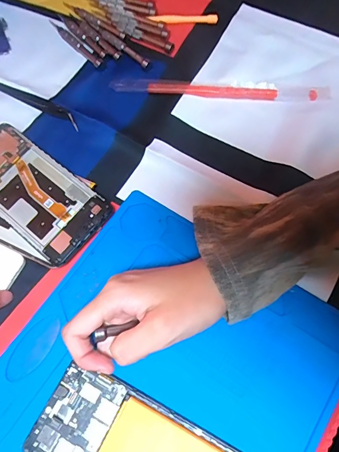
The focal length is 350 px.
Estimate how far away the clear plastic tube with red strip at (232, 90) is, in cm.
36.4
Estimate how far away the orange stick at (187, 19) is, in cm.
41.4
